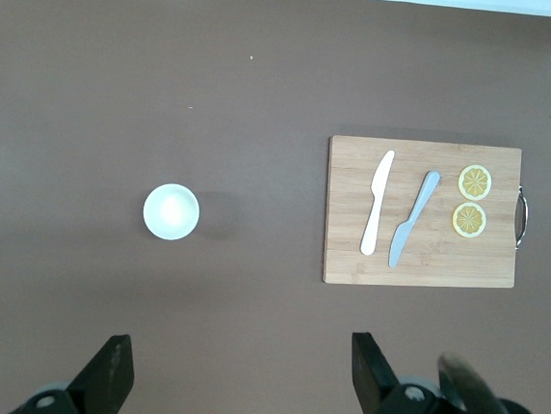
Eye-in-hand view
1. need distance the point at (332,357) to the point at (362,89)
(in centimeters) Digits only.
44.5
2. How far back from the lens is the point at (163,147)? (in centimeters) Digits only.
58.3
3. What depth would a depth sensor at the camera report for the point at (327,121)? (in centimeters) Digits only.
61.1
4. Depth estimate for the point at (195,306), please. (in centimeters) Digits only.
59.2
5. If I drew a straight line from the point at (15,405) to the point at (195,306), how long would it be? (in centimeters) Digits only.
31.0
